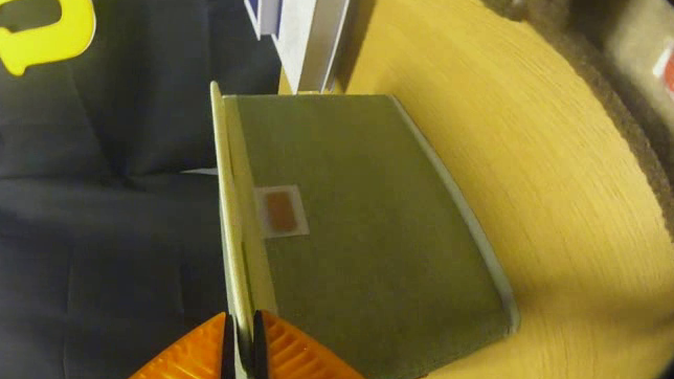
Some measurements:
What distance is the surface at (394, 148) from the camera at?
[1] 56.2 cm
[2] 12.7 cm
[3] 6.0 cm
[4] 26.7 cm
4

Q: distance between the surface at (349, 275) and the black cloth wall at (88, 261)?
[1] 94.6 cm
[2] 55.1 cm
1

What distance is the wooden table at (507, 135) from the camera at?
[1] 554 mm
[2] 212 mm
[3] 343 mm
2

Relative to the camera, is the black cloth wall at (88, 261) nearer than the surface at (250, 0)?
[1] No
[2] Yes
1

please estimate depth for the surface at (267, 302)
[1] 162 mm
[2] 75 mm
1

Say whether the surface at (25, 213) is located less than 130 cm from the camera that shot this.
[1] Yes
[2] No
1

